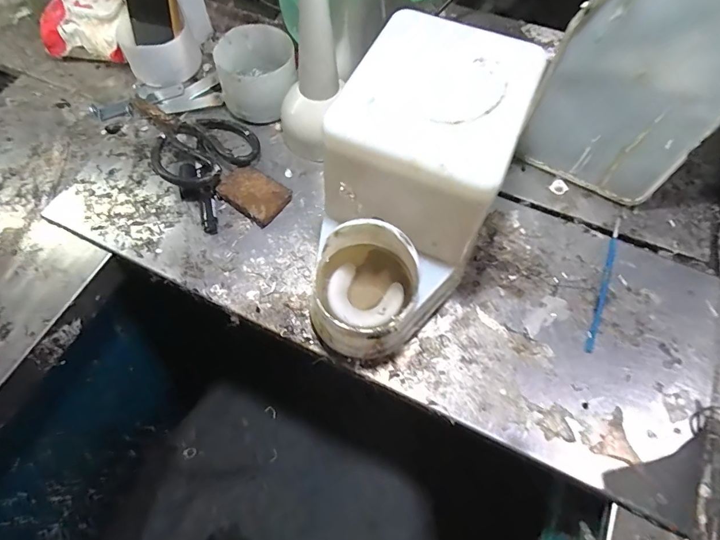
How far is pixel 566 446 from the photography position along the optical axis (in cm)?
34.7

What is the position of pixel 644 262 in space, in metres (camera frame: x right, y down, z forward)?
(0.282, -0.008, 0.420)

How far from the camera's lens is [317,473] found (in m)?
0.514

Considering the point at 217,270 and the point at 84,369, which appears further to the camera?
the point at 84,369

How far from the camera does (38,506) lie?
0.554 m

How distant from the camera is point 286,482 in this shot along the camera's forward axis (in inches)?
19.69

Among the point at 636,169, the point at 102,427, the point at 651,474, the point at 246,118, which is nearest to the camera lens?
the point at 651,474

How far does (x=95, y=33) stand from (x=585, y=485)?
73.7 cm

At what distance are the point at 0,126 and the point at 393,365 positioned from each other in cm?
59.1

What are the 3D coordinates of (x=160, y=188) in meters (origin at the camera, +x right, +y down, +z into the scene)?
(-0.221, -0.090, 0.446)

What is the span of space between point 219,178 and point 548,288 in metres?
0.346

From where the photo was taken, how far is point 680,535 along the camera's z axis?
326 millimetres

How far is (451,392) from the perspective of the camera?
1.184ft

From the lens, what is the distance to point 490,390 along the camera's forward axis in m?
0.363

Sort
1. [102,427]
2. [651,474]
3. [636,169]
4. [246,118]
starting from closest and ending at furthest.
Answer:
[651,474] < [636,169] < [246,118] < [102,427]

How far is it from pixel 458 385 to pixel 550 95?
290 mm

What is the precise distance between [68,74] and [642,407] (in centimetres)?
77.8

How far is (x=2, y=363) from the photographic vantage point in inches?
14.37

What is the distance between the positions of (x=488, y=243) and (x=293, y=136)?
25.1 cm

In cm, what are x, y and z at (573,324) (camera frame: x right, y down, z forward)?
(19.6, 5.0, 38.9)

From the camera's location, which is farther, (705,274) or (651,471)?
(705,274)

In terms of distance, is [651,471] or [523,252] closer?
[651,471]

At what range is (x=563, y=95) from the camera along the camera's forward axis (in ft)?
1.310
